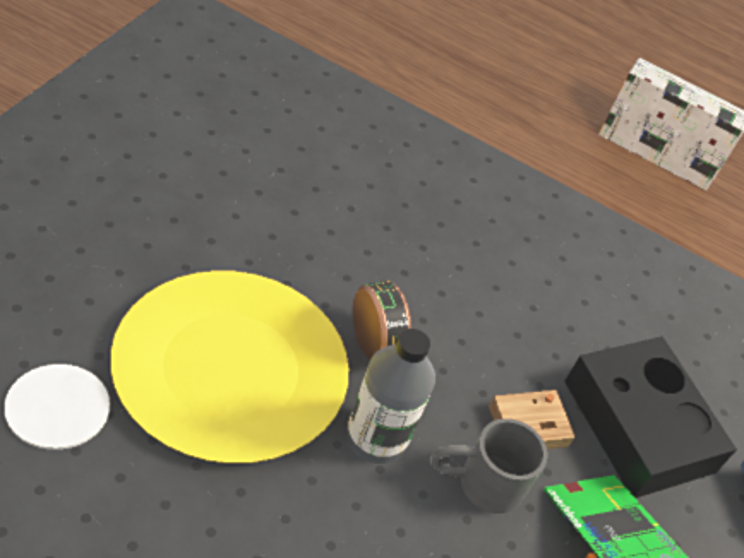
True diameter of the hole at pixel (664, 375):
5.0 cm
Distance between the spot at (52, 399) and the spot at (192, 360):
14.4 cm
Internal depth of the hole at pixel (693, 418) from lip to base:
0.5 cm
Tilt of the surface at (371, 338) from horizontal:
90 degrees
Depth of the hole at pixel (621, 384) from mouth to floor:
0.9 cm
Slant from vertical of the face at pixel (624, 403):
90 degrees
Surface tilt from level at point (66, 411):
0 degrees
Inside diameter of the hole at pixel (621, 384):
2.0 cm
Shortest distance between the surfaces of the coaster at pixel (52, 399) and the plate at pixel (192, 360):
1.3 cm
